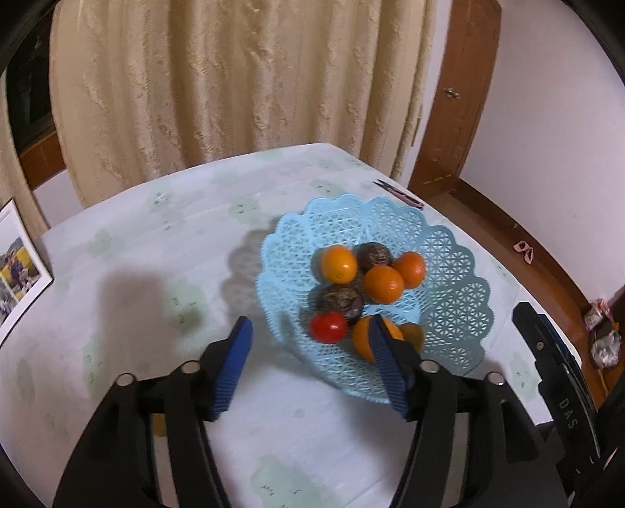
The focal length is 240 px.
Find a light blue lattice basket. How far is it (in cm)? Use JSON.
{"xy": [450, 304], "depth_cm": 21.2}
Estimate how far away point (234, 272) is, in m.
0.24
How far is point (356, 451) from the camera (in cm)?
13.5
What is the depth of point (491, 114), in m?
1.41
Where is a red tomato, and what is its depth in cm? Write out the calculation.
Position in the image: (328, 327)
Opposite edges: (310, 327), (347, 327)
Apparent size = 347 - 310 = 37 px
Actual size ≈ 3.0 cm
Distance = focal length · actual size / apparent size = 240 · 3.0 / 37 = 19.5 cm
